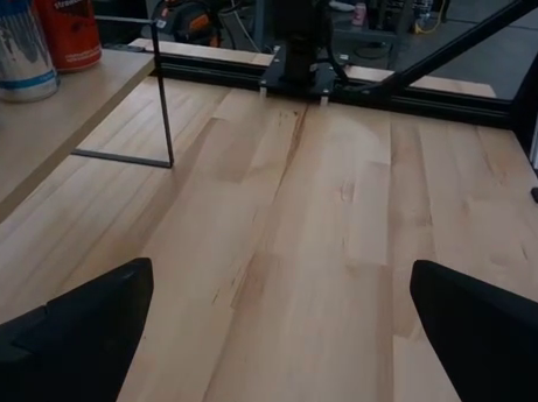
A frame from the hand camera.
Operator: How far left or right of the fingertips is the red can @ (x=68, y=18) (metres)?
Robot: 0.168 m left
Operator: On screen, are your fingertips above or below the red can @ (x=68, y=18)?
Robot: below
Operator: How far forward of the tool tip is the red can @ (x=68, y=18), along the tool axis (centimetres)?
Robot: 26.2 cm
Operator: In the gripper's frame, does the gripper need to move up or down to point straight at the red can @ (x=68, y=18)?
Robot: up
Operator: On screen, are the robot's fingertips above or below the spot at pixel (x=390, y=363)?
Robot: above
